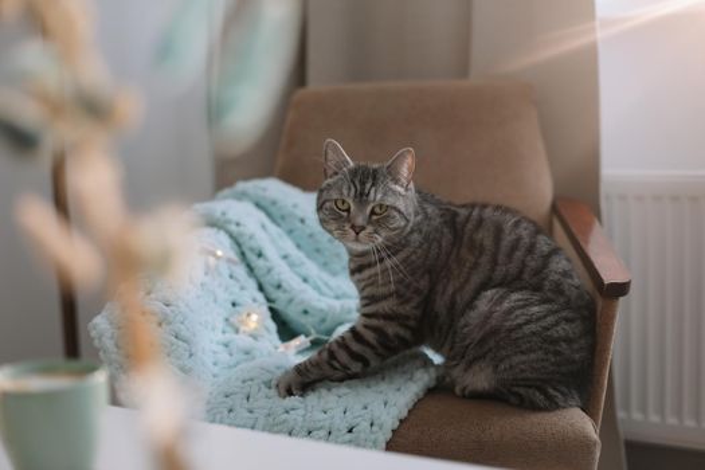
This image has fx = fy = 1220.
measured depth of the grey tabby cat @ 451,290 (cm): 165
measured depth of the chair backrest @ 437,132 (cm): 201
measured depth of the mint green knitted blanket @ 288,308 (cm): 179
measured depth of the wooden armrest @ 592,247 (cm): 165
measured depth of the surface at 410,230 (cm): 167
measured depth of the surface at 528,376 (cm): 153
